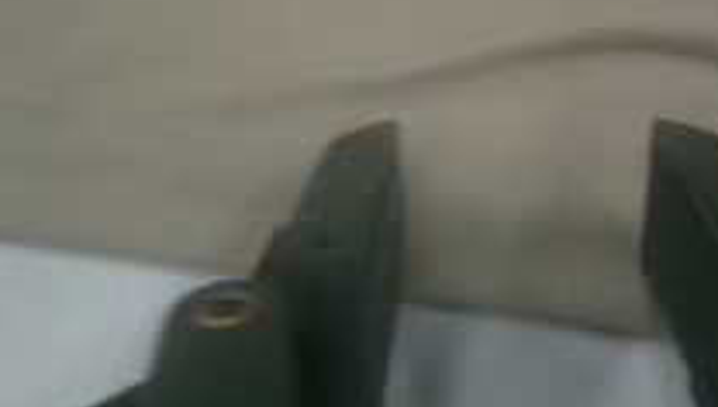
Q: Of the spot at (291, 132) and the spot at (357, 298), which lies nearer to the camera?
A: the spot at (357, 298)
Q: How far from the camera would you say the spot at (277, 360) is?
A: 6.4 centimetres
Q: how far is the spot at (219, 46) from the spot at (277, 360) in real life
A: 6.9 centimetres
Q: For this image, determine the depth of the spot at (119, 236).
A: 10.3 centimetres
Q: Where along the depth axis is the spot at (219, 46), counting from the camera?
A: 12.0 centimetres
